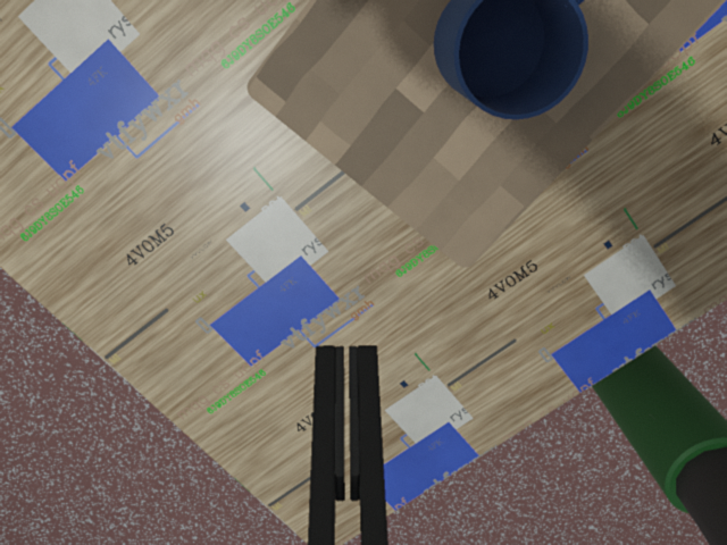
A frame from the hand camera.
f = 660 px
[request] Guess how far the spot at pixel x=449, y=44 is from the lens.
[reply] The camera is 410 millimetres from the spot at pixel x=449, y=44.
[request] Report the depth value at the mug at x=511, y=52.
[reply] It's roughly 472 millimetres from the lens.
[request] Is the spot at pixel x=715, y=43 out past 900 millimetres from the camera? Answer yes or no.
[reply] no
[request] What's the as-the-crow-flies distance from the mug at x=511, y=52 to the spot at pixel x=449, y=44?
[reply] 82 millimetres
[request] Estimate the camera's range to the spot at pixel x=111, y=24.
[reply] Roughly 455 millimetres.
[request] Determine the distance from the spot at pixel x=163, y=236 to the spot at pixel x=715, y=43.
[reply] It's about 437 millimetres.
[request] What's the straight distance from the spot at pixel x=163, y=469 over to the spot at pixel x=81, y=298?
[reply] Around 1153 millimetres.
